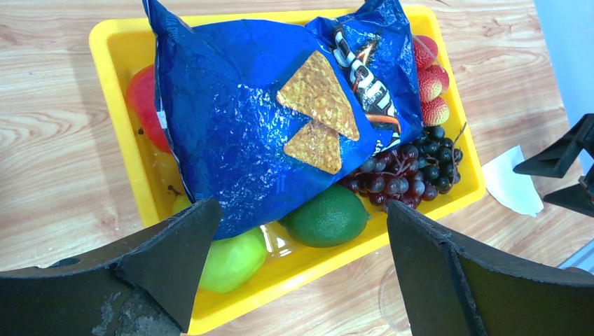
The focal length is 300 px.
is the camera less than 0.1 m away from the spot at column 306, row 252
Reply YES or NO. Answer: NO
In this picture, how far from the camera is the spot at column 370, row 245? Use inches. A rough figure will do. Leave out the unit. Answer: 12
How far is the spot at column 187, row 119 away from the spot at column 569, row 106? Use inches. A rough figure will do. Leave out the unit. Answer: 30
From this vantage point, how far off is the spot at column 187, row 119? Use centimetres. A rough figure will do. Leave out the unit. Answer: 19
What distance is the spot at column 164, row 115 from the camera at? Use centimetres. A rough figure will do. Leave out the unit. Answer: 19
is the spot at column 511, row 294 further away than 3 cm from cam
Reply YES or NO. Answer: YES
